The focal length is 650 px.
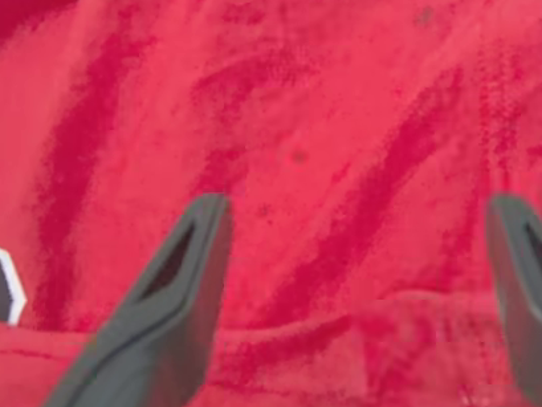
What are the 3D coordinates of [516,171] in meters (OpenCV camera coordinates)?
(0.061, -0.008, 0.154)

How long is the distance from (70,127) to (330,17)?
0.09 metres

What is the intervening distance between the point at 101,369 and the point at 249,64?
0.425 feet

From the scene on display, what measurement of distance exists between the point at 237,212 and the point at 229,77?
4.2 cm

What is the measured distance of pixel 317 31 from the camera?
196 mm

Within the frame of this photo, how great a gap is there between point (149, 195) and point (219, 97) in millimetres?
34

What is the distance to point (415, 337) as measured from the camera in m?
0.14

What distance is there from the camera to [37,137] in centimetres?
20.0

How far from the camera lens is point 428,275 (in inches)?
5.81

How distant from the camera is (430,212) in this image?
0.509 ft

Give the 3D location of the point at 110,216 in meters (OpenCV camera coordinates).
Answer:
(-0.043, 0.003, 0.184)

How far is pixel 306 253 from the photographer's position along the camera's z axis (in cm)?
15.4

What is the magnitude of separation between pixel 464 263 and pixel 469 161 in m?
0.03

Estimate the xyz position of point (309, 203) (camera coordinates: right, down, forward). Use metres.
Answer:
(0.010, 0.000, 0.167)

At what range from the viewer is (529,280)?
0.270 ft

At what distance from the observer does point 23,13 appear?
24.1 cm

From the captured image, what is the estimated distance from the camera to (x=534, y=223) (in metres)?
0.09

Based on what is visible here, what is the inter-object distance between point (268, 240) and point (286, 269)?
13 mm
